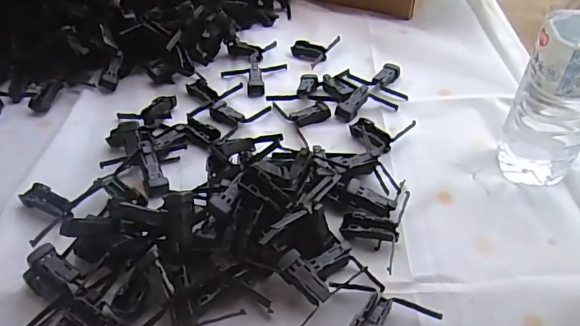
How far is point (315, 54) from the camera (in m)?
0.615
